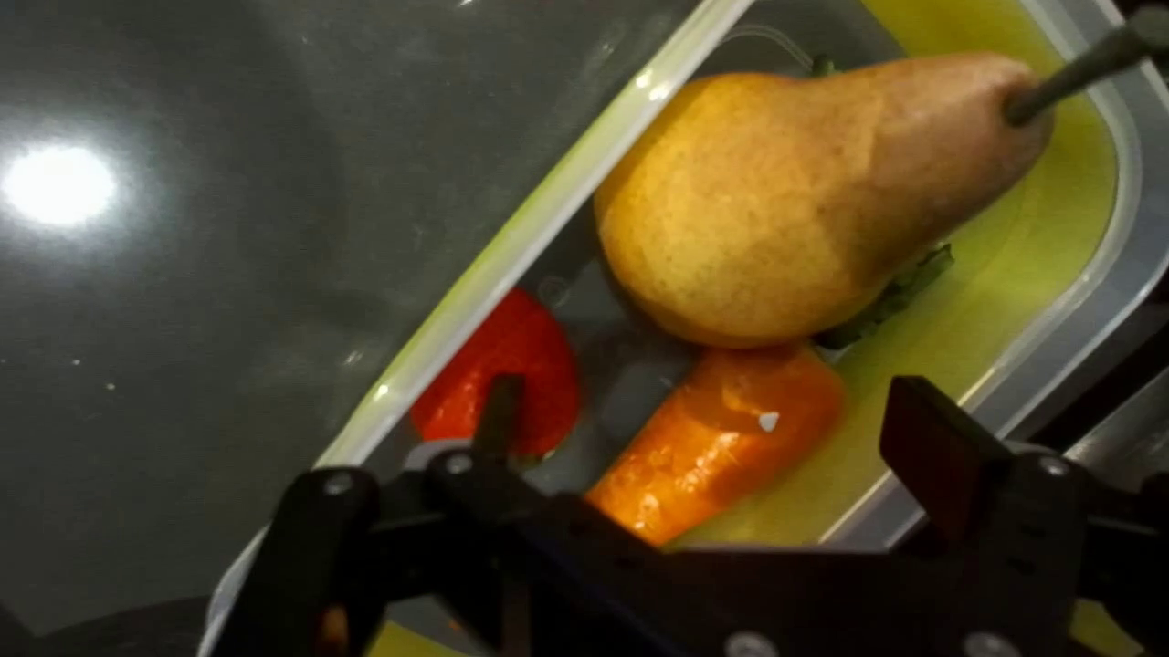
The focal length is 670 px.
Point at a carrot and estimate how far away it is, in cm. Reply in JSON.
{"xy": [749, 413], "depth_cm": 16.8}
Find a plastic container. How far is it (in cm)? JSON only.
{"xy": [1061, 252], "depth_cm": 15.9}
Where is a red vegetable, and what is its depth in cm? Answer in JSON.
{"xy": [517, 345], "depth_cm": 17.2}
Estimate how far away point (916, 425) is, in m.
0.148
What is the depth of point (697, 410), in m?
0.174
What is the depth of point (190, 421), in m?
0.196
